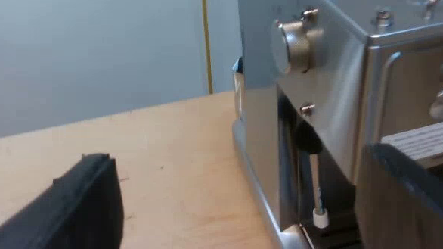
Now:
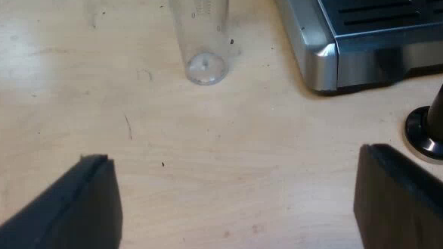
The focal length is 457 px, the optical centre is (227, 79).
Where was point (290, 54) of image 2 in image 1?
out of view
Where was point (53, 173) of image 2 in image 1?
out of view
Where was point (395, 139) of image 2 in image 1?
out of view
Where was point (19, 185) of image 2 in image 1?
out of view
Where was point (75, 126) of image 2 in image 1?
out of view
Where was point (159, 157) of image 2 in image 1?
out of view
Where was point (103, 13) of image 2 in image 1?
out of view
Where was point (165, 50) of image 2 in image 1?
out of view
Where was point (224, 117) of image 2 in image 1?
out of view
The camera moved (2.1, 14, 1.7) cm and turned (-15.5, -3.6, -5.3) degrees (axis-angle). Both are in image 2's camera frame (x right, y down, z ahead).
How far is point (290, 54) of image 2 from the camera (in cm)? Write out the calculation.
Same point in image 1: out of view, so can't triangulate
Depth ≈ 44.1 cm
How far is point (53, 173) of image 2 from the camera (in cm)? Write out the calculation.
Same point in image 1: out of view, so can't triangulate
Depth ≈ 36.6 cm
